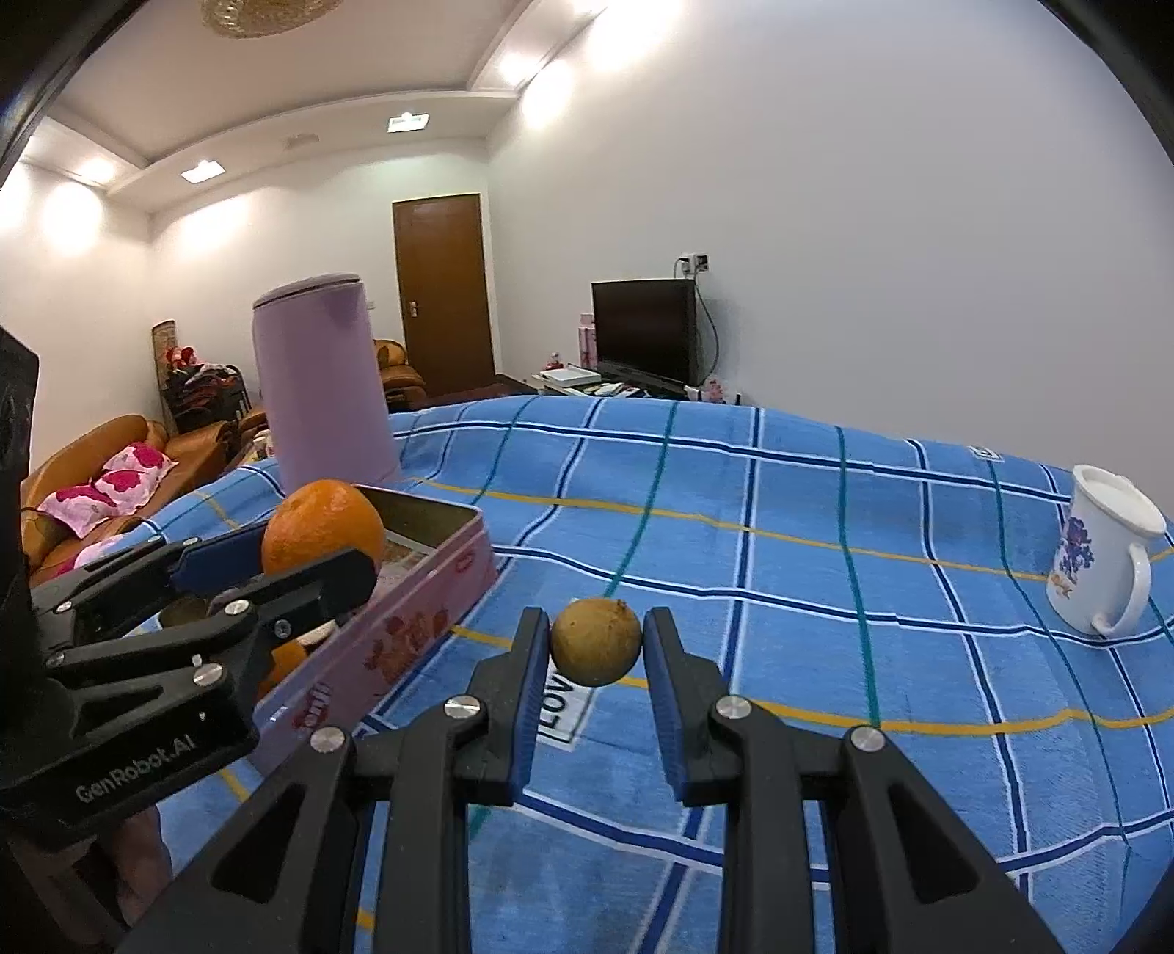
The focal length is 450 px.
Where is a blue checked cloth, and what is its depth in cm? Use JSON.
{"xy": [853, 577], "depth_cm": 26.0}
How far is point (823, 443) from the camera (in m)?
0.345
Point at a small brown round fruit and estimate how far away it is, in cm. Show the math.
Pixel: (593, 634)
Edge pixels: (596, 597), (596, 686)
Apparent size = 686 - 597 = 89 px
Real size ≈ 2.4 cm
Depth = focal length × real size / apparent size = 450 × 2.4 / 89 = 12.1 cm
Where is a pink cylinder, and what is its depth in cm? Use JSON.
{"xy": [323, 402], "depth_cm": 36.1}
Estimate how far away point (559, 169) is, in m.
2.393
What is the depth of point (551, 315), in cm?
305.7
